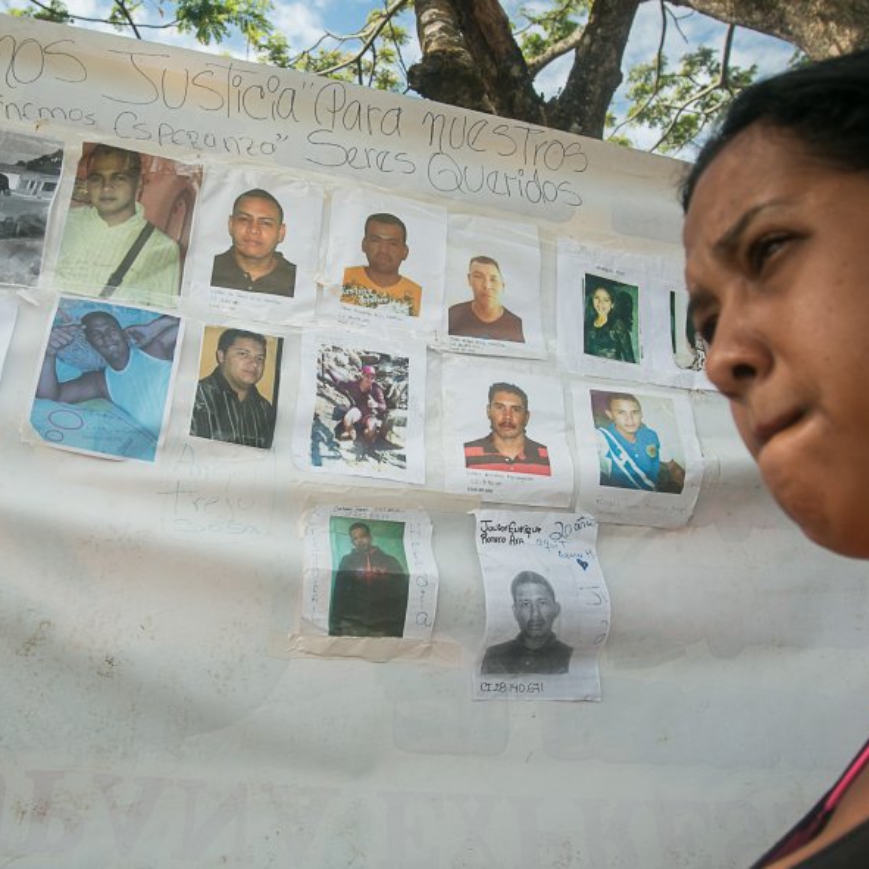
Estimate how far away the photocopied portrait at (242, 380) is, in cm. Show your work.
Edges: (247, 330), (230, 443)
Actual size ≈ 22.2 cm
Size in pixels = √((247 - 230)² + (443 - 330)²) = 114 px
Focal length ≈ 850 px
Distance = focal length · actual size / size in pixels = 850 · 22.2 / 114 = 165.5 cm
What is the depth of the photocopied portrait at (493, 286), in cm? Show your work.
Edges: (493, 218), (493, 354)
Actual size ≈ 29.6 cm
Size in pixels = 354 - 218 = 136 px
Distance = focal length · actual size / size in pixels = 850 · 29.6 / 136 = 185.0 cm
